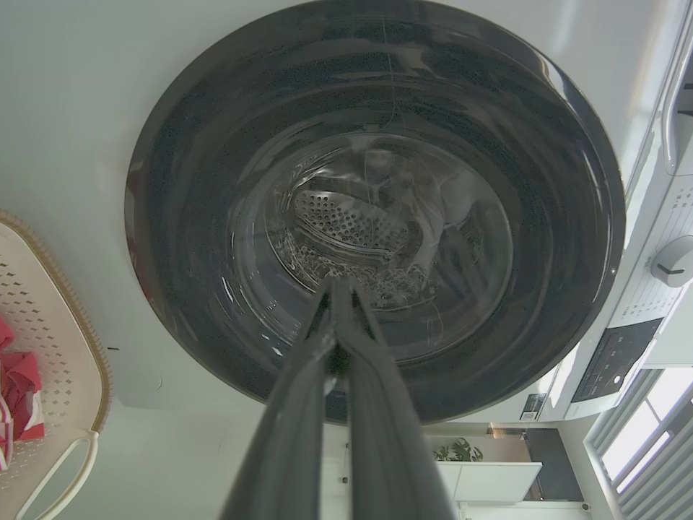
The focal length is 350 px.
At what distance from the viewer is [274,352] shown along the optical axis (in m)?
0.46

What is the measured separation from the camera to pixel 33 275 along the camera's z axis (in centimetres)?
34.9

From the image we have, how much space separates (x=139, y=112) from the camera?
1.041ft

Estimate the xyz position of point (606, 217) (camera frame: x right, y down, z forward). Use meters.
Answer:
(0.217, -0.036, 0.298)

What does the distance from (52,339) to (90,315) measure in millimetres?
81

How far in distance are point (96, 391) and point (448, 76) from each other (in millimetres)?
506

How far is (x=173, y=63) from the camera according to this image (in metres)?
0.29

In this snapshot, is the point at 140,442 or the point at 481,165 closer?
the point at 481,165

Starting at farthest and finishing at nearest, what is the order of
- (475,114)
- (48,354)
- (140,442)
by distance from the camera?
(140,442), (48,354), (475,114)

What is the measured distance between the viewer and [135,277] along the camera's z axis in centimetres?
42.1

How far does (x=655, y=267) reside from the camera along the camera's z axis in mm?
384

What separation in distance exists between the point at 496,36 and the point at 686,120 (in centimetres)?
20.2

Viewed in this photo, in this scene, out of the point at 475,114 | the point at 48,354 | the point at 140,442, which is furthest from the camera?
the point at 140,442

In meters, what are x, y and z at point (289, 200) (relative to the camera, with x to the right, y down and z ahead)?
(-0.062, -0.065, 0.386)

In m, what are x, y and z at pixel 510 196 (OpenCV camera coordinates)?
(0.150, -0.057, 0.327)

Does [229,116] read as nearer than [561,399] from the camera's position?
Yes

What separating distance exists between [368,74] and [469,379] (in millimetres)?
359

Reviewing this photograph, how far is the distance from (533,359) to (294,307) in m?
0.29

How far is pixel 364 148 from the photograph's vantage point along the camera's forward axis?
0.34 metres

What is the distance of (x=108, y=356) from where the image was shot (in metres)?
0.52

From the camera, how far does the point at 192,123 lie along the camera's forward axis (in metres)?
0.30

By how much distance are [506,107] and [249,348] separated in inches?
14.87
